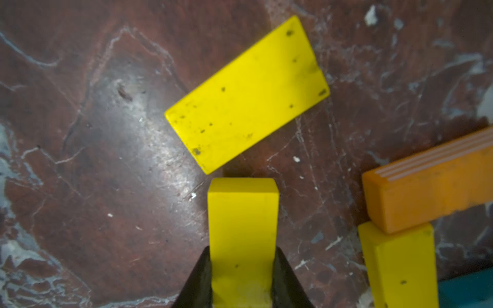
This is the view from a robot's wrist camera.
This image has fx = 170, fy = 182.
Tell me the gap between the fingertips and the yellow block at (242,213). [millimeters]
Around 34 millimeters to the yellow block at (242,213).
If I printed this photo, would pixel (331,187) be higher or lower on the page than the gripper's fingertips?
Pixel (331,187) is higher in the photo.
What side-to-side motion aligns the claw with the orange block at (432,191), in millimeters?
It comes to 90 millimeters to the right.
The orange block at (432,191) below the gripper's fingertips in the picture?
No.
